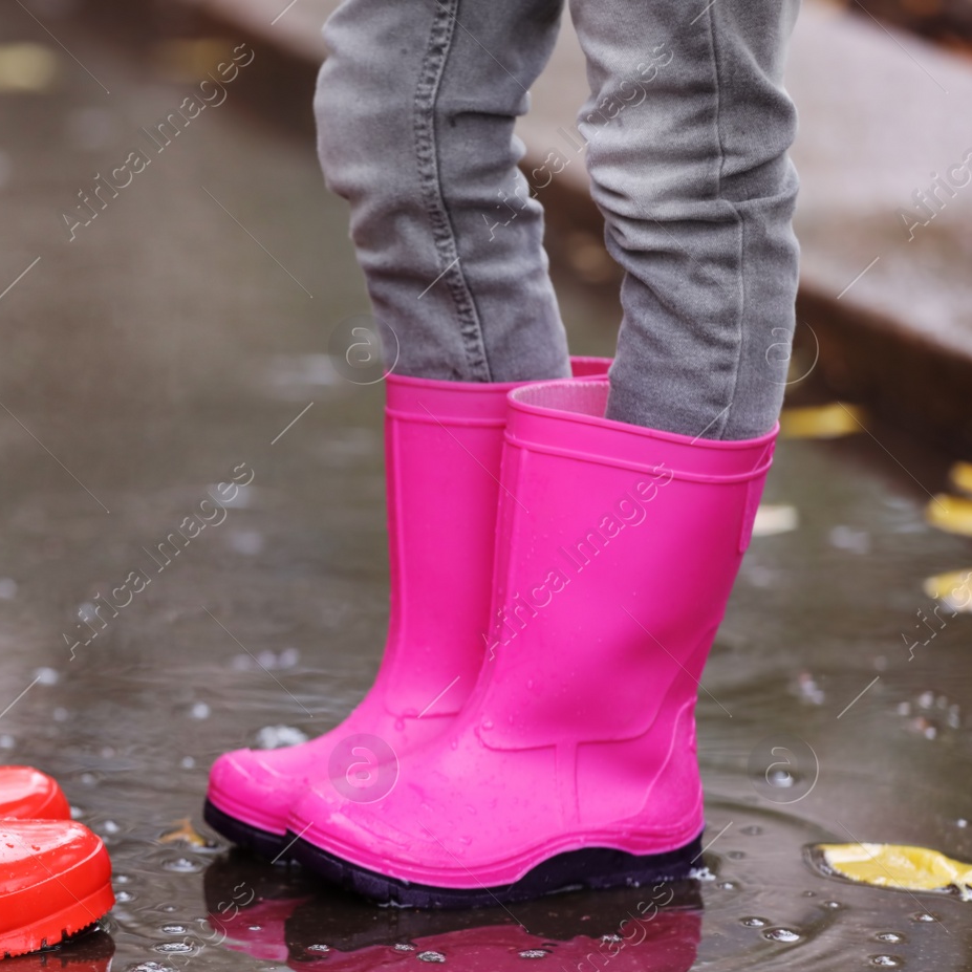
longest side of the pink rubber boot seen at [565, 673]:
0.25m
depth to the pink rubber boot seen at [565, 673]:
1.44m
